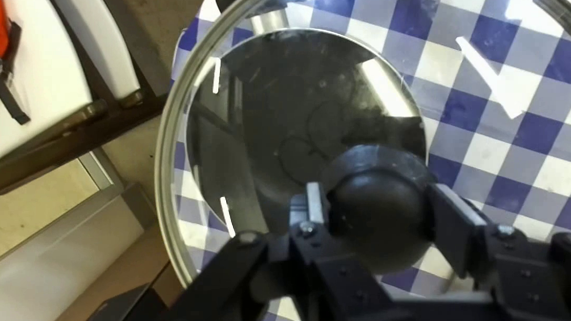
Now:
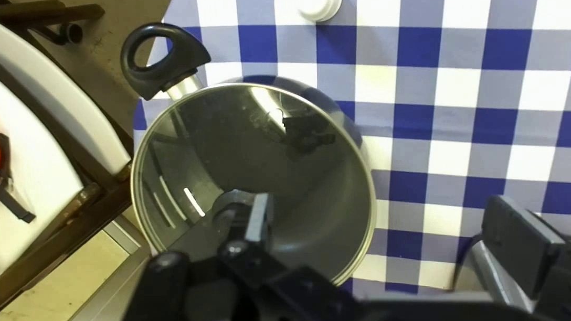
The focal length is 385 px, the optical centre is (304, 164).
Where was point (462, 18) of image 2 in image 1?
[542, 21]
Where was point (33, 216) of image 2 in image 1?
[27, 119]
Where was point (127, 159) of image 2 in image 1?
[136, 86]
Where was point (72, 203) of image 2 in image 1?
[76, 114]
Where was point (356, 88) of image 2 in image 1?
[419, 64]
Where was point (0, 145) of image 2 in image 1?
[10, 34]
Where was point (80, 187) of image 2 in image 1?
[88, 100]
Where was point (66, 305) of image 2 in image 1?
[17, 225]
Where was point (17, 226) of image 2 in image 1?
[7, 125]
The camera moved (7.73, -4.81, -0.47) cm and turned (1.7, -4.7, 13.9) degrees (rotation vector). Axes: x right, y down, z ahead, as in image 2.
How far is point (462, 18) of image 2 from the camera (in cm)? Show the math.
Same point in image 1: (542, 21)
Lens distortion: small
With the camera's turn undone = (542, 21) rotated by (-1.7, 4.7, -13.9) degrees = (542, -32)
Disparity in x = 542 - 462 = 80 px
Pixels from centre = 542 - 304 = 238 px
Depth = (focal length · move right - pixels from centre · move ahead) / disparity = (385 · 7.73 - 238 · (-0.47)) / 80 = (2976.05 - (-111.86)) / 80 = 3087.91 / 80 = 38.6 cm
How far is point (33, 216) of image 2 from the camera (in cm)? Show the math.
Same point in image 1: (27, 119)
Lens distortion: small
With the camera's turn undone = (27, 119) rotated by (-1.7, 4.7, -13.9) degrees = (71, 193)
Disparity in x = 71 - 33 = 38 px
Pixels from centre = 71 - 304 = -233 px
Depth = (focal length · move right - pixels from centre · move ahead) / disparity = (385 · 7.73 - (-233) · (-0.47)) / 38 = (2976.05 - 109.51) / 38 = 2866.54 / 38 = 75.4 cm
